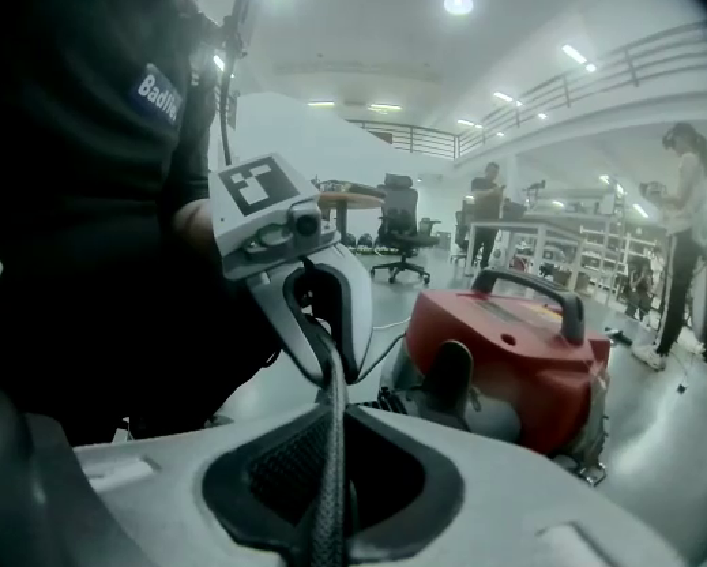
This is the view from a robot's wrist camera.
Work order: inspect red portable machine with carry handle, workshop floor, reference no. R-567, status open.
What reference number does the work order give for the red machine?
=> The work order gives the reference number R-567.
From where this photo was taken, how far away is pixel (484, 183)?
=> 2.18 m
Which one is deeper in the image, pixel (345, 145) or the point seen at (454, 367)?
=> Pixel (345, 145)
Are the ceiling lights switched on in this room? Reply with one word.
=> Yes
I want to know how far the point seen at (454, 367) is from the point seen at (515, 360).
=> 0.05 m
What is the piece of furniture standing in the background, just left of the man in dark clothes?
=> It is a black office chair on wheels.
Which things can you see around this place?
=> I can see a gripper holding a braided cord or strap, a red machine with a dark handle, an office chair, tables, railings, ceiling lights and a few people.
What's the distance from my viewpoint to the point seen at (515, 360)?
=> 0.12 m
